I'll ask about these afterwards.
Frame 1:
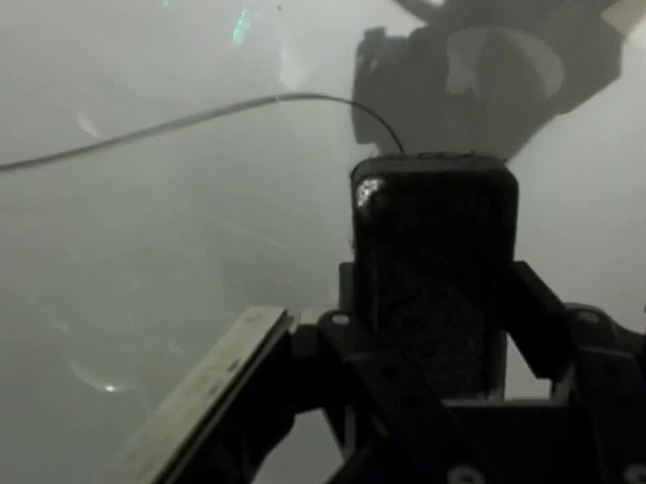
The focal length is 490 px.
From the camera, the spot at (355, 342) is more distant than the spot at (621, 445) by 3.7 centimetres.
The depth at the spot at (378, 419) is 8.5 centimetres.
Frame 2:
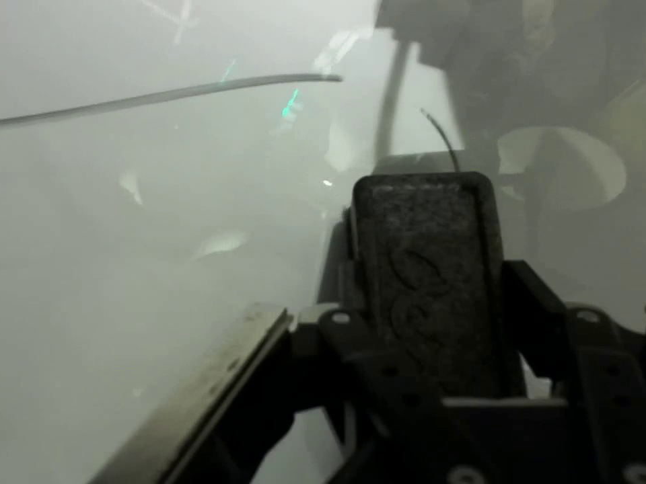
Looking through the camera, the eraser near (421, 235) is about 16.2 centimetres away.
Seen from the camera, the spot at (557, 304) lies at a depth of 13.0 centimetres.
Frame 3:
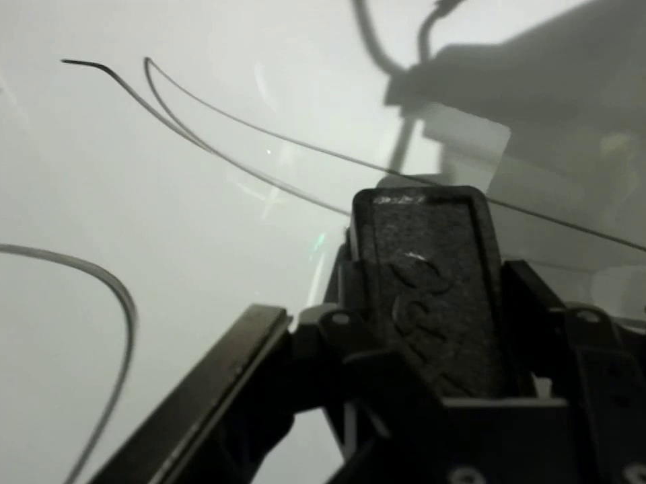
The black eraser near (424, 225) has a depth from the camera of 16.8 centimetres.
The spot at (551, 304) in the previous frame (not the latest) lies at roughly 13.1 centimetres from the camera.
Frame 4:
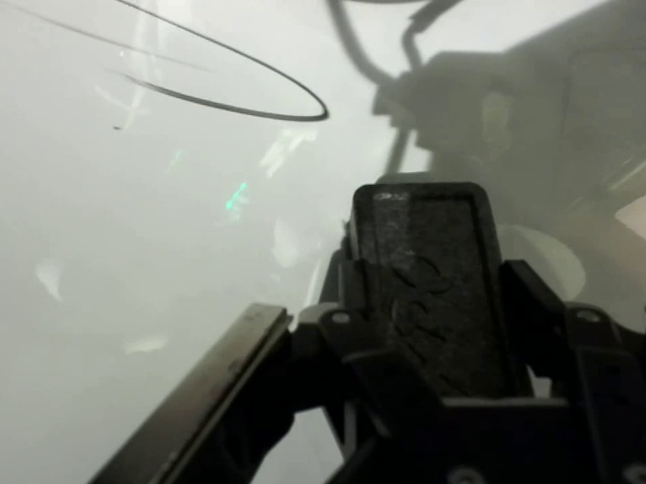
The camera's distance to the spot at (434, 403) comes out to 8.6 centimetres.
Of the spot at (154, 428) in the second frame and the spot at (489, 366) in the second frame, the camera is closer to the spot at (154, 428) in the second frame.
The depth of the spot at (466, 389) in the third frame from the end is 14.4 centimetres.
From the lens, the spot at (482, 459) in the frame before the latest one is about 7.4 centimetres away.
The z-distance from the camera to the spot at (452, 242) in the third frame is 16.6 centimetres.
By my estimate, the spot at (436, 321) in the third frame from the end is 15.0 centimetres from the camera.
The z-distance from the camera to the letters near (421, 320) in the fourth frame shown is 14.9 centimetres.
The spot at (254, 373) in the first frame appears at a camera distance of 10.3 centimetres.
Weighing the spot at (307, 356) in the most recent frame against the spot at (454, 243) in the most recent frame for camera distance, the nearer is the spot at (307, 356) in the most recent frame.
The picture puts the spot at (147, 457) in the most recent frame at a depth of 8.1 centimetres.
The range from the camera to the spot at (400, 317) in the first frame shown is 14.5 centimetres.
